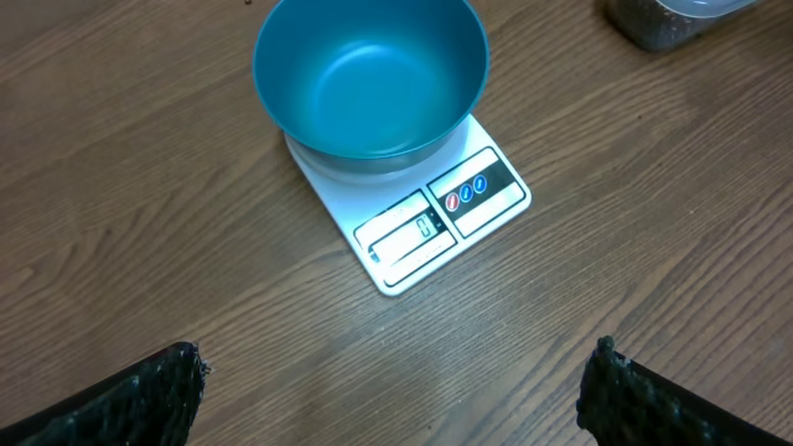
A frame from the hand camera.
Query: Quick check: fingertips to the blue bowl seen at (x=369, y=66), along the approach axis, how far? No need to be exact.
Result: 0.30 metres from the fingertips.
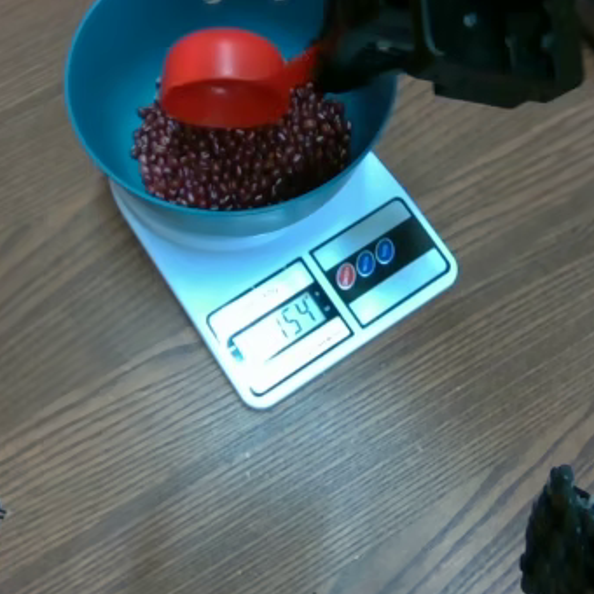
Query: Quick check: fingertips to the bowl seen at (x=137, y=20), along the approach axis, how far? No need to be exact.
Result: 0.28 metres from the fingertips.
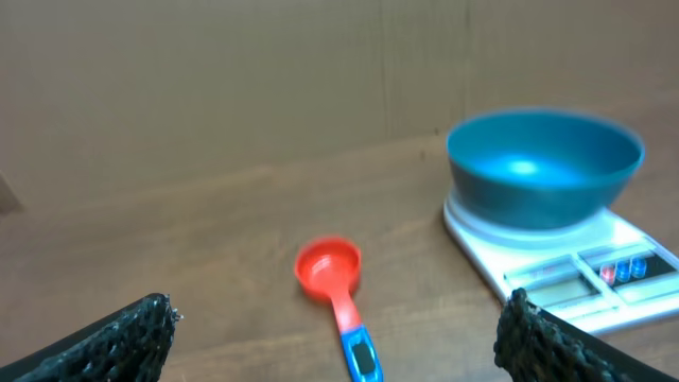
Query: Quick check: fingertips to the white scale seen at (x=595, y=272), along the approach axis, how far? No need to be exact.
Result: 0.16 metres from the fingertips.
